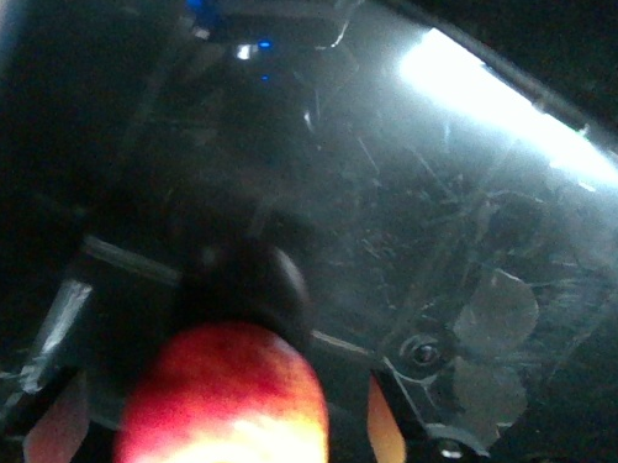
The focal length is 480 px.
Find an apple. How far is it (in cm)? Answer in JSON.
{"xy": [225, 422], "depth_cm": 13.4}
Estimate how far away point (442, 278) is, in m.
0.19
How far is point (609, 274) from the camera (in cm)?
18.7
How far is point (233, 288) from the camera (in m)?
0.19
